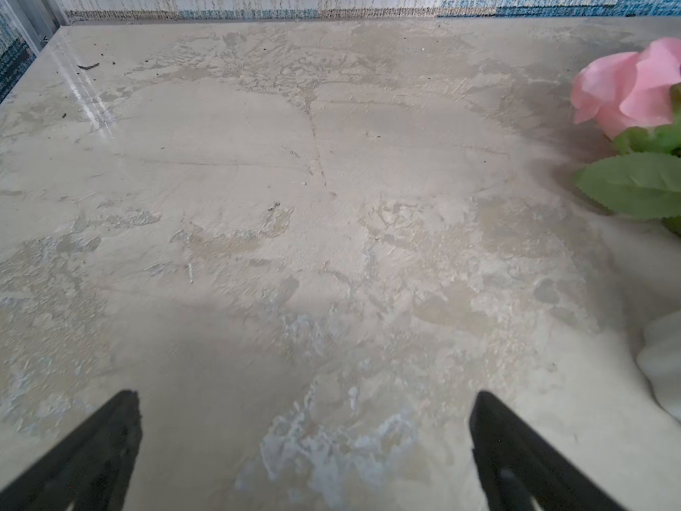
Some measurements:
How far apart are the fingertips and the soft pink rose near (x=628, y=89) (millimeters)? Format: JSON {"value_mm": 223}
